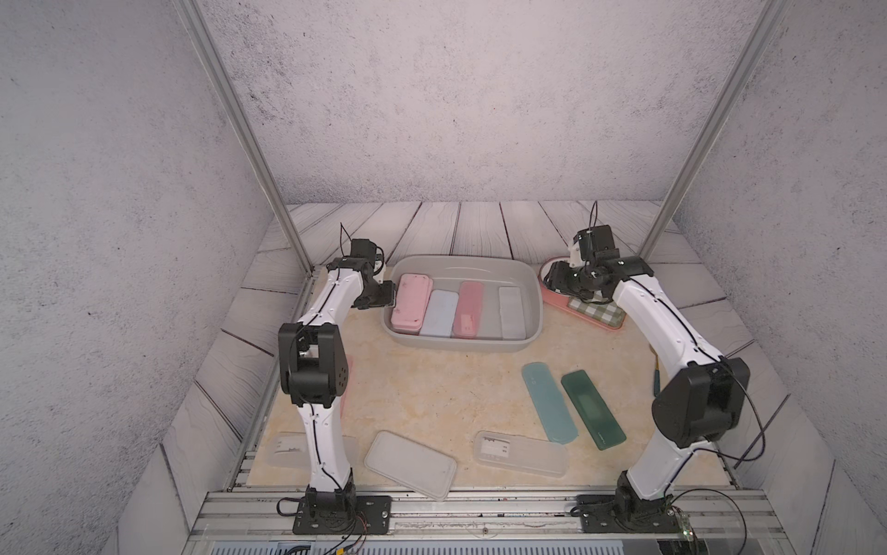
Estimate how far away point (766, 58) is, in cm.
75.0
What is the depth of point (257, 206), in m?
0.967
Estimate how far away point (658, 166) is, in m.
0.987
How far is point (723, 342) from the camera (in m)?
0.878
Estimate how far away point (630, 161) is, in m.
0.978
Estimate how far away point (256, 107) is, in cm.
86.5
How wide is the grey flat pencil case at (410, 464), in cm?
8.6
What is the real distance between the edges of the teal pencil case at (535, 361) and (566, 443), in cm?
21.9
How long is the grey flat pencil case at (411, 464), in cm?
20.9
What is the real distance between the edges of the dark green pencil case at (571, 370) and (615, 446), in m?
0.203
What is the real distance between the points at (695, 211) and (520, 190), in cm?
48.6
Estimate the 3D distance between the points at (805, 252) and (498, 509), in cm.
80.6
